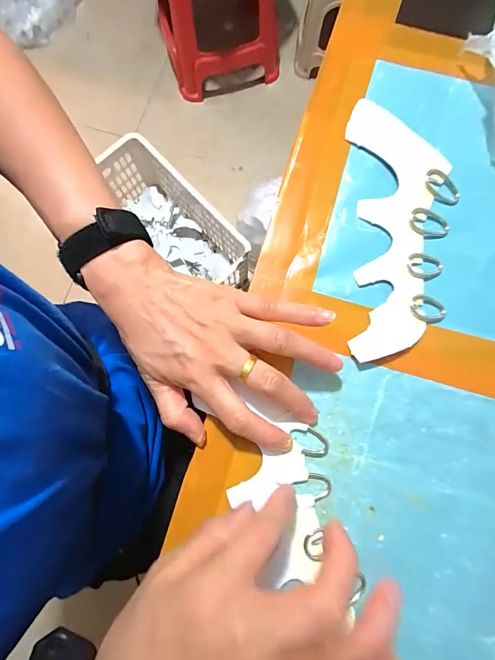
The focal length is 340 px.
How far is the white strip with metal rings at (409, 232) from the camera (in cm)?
27.7
